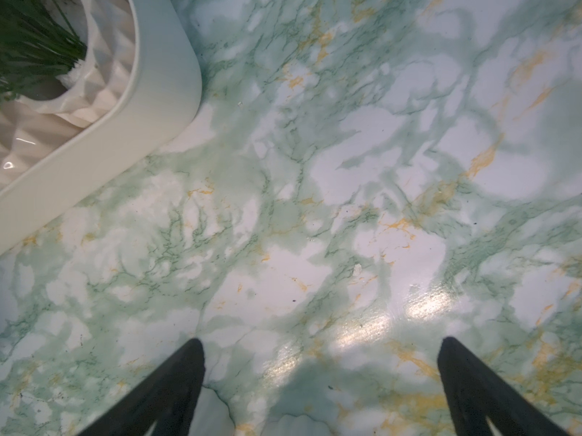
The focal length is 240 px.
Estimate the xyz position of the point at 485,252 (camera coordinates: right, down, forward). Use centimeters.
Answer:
(15.4, 2.5, 18.1)

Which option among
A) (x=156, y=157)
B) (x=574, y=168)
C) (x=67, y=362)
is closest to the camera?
(x=574, y=168)

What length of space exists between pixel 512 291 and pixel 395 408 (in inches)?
5.29

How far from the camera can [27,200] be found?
0.667 ft

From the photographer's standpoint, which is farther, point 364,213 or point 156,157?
point 156,157

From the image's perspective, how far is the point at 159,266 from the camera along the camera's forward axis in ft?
0.823

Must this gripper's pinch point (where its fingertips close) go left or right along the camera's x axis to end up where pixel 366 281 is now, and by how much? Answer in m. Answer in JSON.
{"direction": "right", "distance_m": 0.056}

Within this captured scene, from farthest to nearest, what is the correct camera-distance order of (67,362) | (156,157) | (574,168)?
1. (67,362)
2. (156,157)
3. (574,168)

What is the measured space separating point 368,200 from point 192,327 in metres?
0.202

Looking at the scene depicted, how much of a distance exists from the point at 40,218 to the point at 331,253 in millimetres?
269

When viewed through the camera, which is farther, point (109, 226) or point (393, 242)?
point (109, 226)

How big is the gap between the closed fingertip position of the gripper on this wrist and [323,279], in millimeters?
120

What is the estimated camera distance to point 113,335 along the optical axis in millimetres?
270

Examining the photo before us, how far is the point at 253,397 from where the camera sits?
239 millimetres

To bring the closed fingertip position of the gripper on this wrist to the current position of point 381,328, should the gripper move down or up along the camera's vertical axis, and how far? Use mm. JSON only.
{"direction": "down", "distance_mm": 40}

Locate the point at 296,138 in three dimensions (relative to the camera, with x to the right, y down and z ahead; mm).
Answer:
(6, -64, 209)

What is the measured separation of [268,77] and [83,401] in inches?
14.43

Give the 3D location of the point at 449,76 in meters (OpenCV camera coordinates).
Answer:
(0.123, -0.102, 0.177)

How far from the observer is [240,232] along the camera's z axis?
0.748 ft

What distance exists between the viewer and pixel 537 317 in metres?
0.176

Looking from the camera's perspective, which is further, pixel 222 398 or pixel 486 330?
pixel 222 398

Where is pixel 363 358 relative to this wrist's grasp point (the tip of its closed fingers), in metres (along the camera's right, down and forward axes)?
(0.056, 0.066, 0.116)

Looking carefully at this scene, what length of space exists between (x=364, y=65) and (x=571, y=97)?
152mm

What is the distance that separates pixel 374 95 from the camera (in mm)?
191

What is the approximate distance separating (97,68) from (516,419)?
23.2 centimetres

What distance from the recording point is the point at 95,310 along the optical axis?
0.895ft

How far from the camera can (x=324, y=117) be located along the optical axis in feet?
0.663
